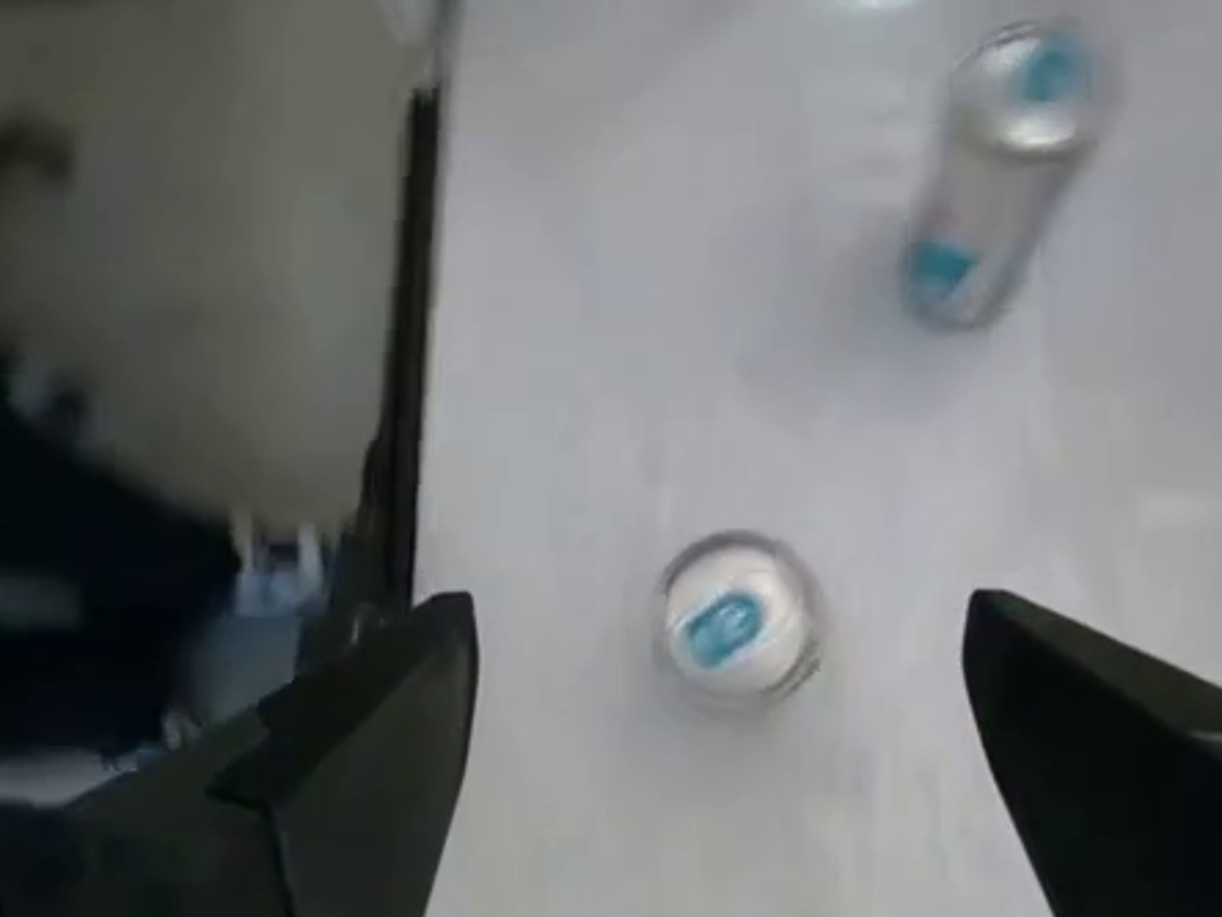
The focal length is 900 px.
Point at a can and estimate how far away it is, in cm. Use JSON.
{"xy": [1025, 114], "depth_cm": 29.5}
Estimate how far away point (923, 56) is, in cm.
46.4
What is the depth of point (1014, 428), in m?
0.407
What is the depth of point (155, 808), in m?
0.058
